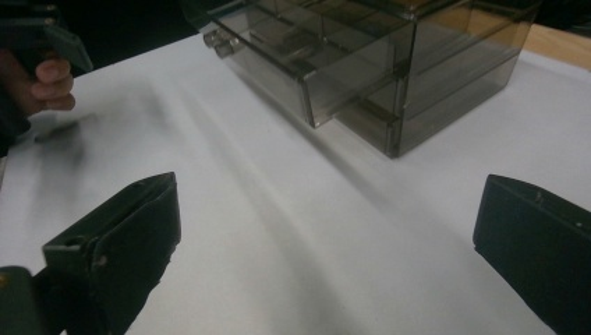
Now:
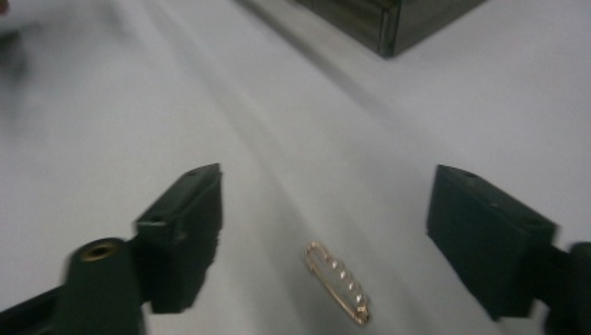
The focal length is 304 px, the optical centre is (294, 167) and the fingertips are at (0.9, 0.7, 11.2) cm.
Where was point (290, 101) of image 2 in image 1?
[309, 195]
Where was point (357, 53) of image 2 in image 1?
[367, 152]
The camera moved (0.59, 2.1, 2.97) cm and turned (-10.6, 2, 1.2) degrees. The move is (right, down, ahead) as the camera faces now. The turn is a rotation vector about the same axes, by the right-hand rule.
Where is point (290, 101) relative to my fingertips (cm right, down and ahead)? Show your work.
Match in image 1: (309, 195)
Lens distortion: small
With the camera's turn undone = (309, 195) rotated by (10.6, -2, -1.2) degrees = (298, 138)
Parallax in y = 138 − 101 = 37 px
Pixels from centre = 138 − 167 = -29 px
Depth = (focal length × move down − pixels from centre × move ahead) / parallax = (304 × 2.1 − (-29) × 2.97) / 37 = (638.4 − (-86.13)) / 37 = 724.53 / 37 = 19.6 cm
Right of the camera = (x − centre x) × depth / focal length = (290 − 294) × 19.6 / 304 = -0.3 cm
Down from the camera = (y − centre y) × depth / focal length = (101 − 167) × 19.6 / 304 = -4.3 cm
From the fingertips = (right, down, depth) − fingertips = (-0.3, -4.3, 19.6) − (0.9, 0.7, 11.2) = (-1.2, -5.0, 8.4) cm
Between the fingers? no
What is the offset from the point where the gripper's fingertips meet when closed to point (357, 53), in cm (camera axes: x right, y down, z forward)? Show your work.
Match in image 1: (367, 152)
Lens distortion: small
With the camera's turn undone = (367, 152) rotated by (10.6, -2, -1.2) degrees = (357, 93)
Parallax in y = 93 − 53 = 40 px
Pixels from centre = 93 − 167 = -74 px
Depth = (focal length × move down − pixels from centre × move ahead) / parallax = (304 × 2.1 − (-74) × 2.97) / 40 = (638.4 − (-219.78)) / 40 = 858.18 / 40 = 21.5 cm
Right of the camera = (x − centre x) × depth / focal length = (357 − 294) × 21.5 / 304 = 4.5 cm
Down from the camera = (y − centre y) × depth / focal length = (53 − 167) × 21.5 / 304 = -8.1 cm
From the fingertips = (right, down, depth) − fingertips = (4.5, -8.1, 21.5) − (0.9, 0.7, 11.2) = (3.6, -8.8, 10.3) cm
Between the fingers? no
